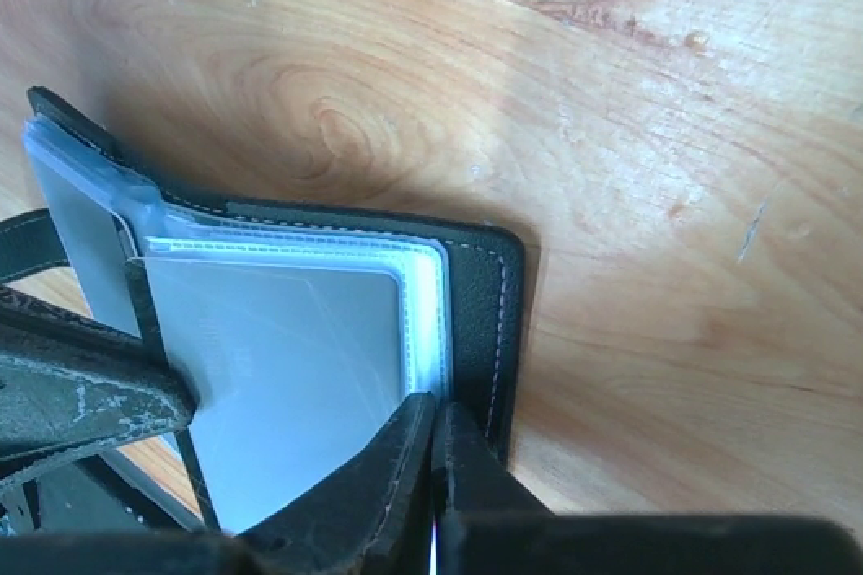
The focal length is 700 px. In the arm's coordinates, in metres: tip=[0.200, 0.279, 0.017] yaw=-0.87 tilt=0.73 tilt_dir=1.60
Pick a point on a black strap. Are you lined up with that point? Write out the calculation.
Black strap: pixel (7, 250)
Spot straight below the gripper: (451, 399)
Error right in the picture ≈ -0.140 m
Error up in the picture ≈ 0.015 m
Picture right, in the arm's axes = (cos(yaw), sin(yaw)) = (cos(-0.87), sin(-0.87)) = (0.645, -0.764)
Picture up, in the arm's axes = (-sin(yaw), cos(yaw)) = (0.764, 0.645)
Move = error right · picture right + error up · picture up = -0.140 · (0.645, -0.764) + 0.015 · (0.764, 0.645) = (-0.079, 0.117) m
New position = tip + move = (0.200, 0.279) + (-0.079, 0.117) = (0.121, 0.396) m
Distance to move = √((-0.079)² + 0.117²) = 0.141 m
Lined up (within 0.02 m)? 0.141 ≥ 0.02, so no
